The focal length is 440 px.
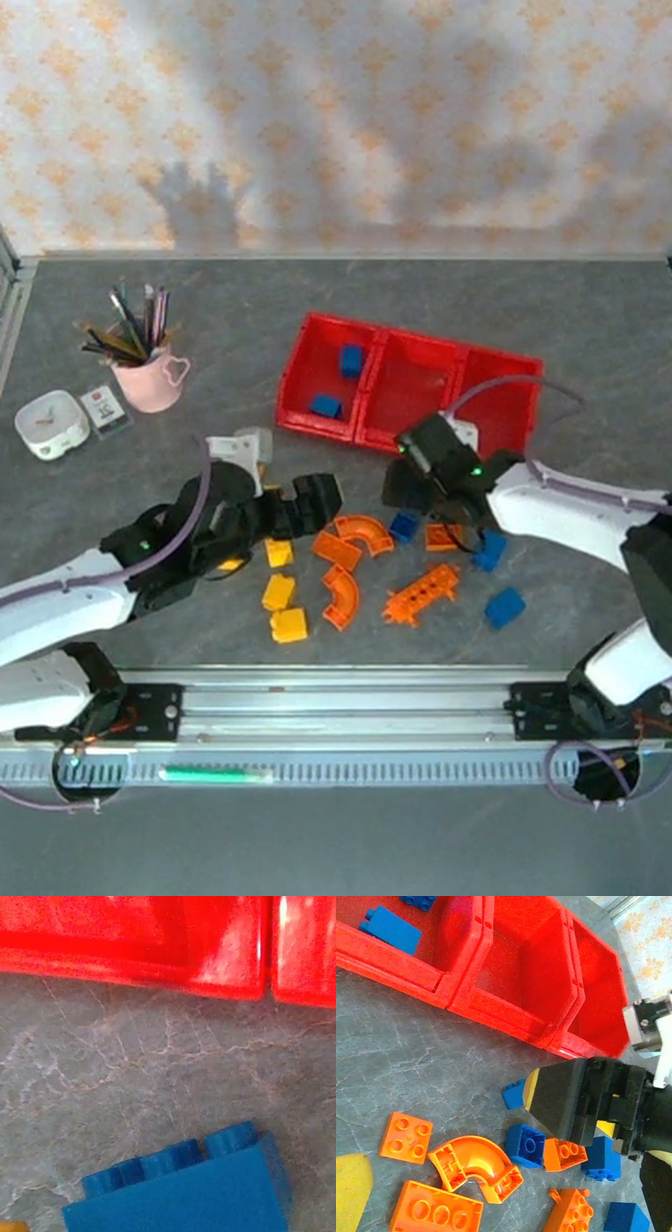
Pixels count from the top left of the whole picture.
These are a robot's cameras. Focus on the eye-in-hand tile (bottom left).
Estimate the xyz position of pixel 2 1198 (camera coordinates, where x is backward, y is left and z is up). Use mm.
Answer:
(-142, 52, -43)

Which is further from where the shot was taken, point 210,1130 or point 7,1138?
point 7,1138

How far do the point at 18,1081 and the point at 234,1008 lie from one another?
71mm

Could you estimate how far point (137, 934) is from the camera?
0.091m

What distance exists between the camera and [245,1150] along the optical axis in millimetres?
89

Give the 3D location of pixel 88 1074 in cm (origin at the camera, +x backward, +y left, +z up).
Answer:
(-13.4, 2.3, -0.3)

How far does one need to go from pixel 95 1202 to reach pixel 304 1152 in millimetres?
56

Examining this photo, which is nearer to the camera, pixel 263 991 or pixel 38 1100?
pixel 263 991

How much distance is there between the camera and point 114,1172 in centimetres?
10.4

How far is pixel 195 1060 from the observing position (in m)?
0.124

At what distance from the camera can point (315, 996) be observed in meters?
0.083

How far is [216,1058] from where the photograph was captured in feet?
0.401

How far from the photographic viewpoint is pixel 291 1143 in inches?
4.52

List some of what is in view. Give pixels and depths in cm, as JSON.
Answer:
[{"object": "blue brick", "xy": [177, 1207], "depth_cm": 9.2}]

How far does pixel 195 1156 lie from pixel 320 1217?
3.9 centimetres

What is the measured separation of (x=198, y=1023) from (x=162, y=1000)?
1.3cm

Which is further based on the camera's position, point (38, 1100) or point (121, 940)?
point (38, 1100)

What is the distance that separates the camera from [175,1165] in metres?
0.097
